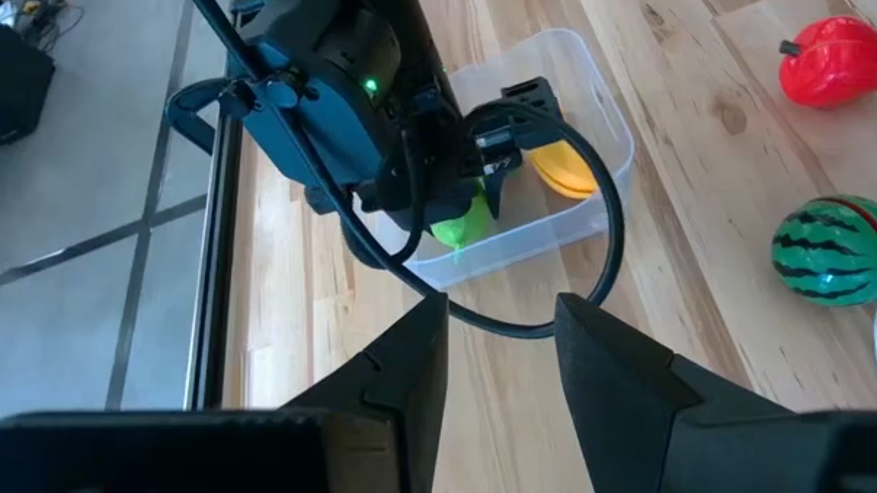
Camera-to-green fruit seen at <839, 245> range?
24.8 cm from the camera.
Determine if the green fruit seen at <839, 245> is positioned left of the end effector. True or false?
false
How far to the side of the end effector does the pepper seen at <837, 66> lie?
Looks like 22.6 cm to the right.
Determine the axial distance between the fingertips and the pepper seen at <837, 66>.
22.2 cm.
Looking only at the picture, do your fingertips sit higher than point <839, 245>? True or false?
False.
